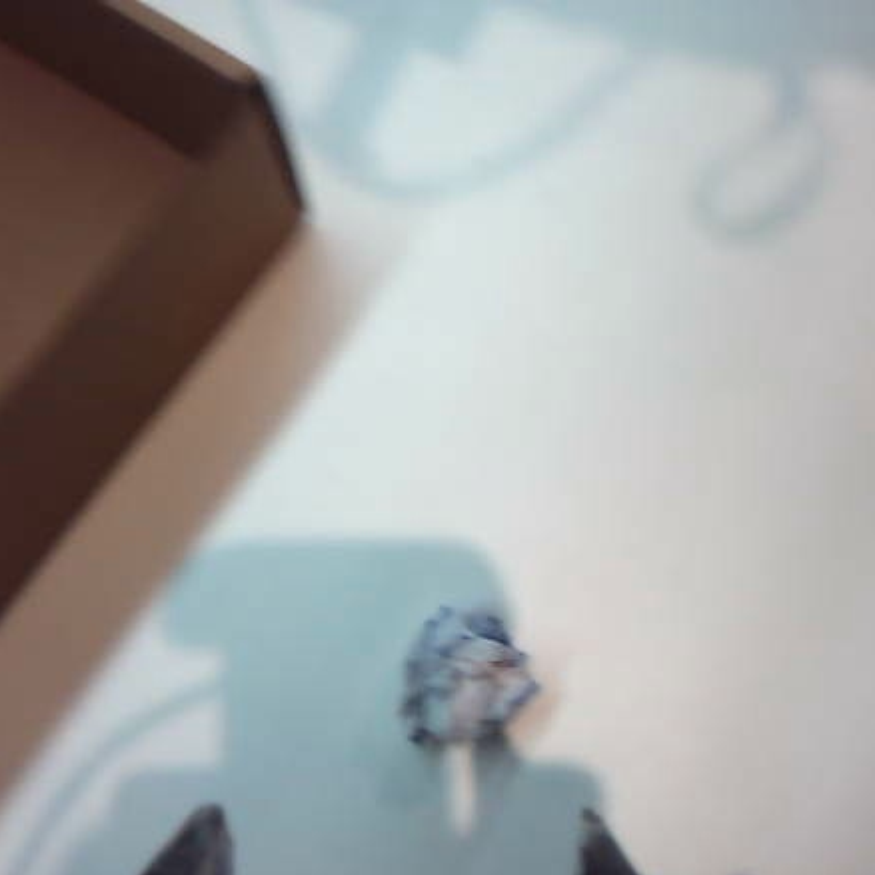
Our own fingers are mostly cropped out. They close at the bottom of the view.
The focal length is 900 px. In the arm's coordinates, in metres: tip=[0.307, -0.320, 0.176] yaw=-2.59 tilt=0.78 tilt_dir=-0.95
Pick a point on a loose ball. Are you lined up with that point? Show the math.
Loose ball: at (468, 678)
Going straight down, the gripper lands at: (486, 778)
Offset right in the picture: about -0.003 m
Offset up in the picture: about 0.024 m
Picture right, in the arm's axes = (cos(yaw), sin(yaw)) = (cos(-2.59), sin(-2.59)) = (-0.852, -0.524)
Picture up, in the arm's axes = (-sin(yaw), cos(yaw)) = (0.524, -0.852)
Move = offset right * picture right + offset up * picture up = -0.003 * (-0.852, -0.524) + 0.024 * (0.524, -0.852) = (0.015, -0.019) m
Target = tip + move = (0.307, -0.320) + (0.015, -0.019) = (0.322, -0.339) m
Length of the move = sqrt(0.015^2 + (-0.019)^2) = 0.024 m
Lined up (within 0.02 m)? 0.024 >= 0.02, so no
